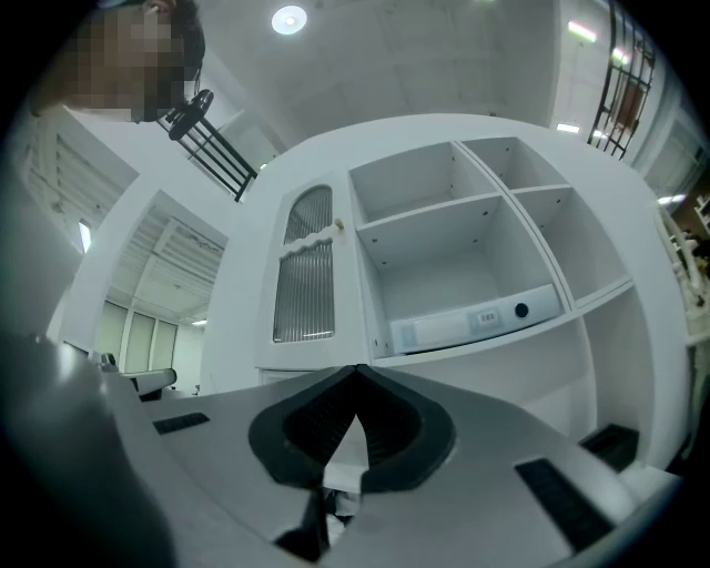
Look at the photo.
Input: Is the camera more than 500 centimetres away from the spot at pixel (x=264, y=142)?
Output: no
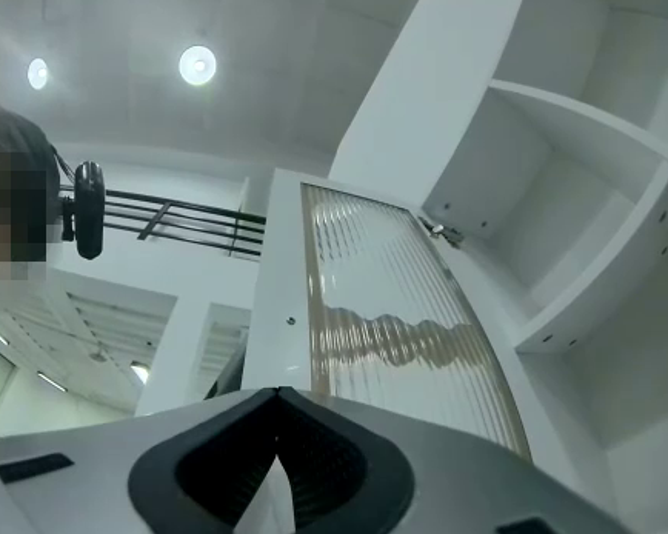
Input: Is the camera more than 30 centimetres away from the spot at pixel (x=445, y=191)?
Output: yes
